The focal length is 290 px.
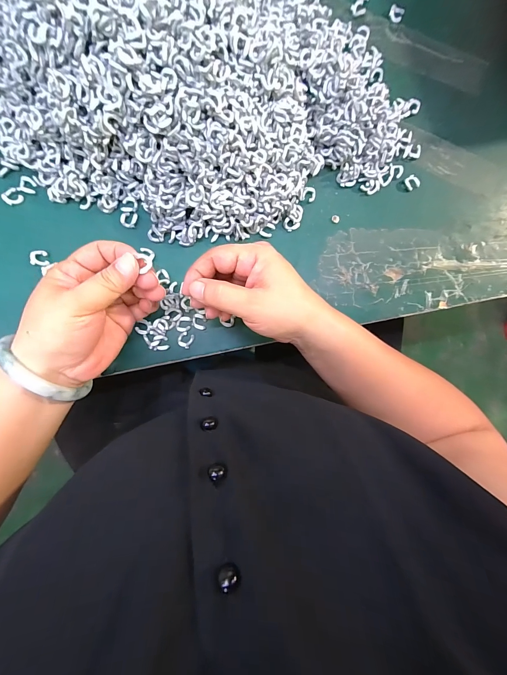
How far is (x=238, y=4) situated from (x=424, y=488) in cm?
39.8

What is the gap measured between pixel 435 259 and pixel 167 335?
305mm

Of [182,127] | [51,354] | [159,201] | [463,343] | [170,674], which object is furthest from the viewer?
[463,343]

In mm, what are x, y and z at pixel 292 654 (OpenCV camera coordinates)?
(16, 130, 117)

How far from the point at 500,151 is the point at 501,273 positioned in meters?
0.142

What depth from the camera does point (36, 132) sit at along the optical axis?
0.249 meters

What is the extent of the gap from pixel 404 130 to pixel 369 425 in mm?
321

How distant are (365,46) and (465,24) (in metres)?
0.126

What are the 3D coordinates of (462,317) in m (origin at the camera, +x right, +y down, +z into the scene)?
(0.788, -0.075, 1.077)

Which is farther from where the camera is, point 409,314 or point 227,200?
point 409,314

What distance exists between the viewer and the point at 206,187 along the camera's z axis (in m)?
0.263

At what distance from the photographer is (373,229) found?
1.035 feet

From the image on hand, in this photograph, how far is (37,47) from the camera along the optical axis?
0.226 m

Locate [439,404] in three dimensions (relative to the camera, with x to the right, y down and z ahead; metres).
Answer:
(0.170, 0.061, 0.261)

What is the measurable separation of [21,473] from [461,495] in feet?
0.994

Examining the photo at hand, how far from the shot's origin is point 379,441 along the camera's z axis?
0.198 m

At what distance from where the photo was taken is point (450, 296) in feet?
1.062

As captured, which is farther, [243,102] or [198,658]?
[243,102]

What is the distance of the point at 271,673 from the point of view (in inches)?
4.51

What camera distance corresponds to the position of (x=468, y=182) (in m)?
0.327

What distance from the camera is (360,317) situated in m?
0.313

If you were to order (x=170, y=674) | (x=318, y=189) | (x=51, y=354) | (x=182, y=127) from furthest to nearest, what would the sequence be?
1. (x=318, y=189)
2. (x=182, y=127)
3. (x=51, y=354)
4. (x=170, y=674)
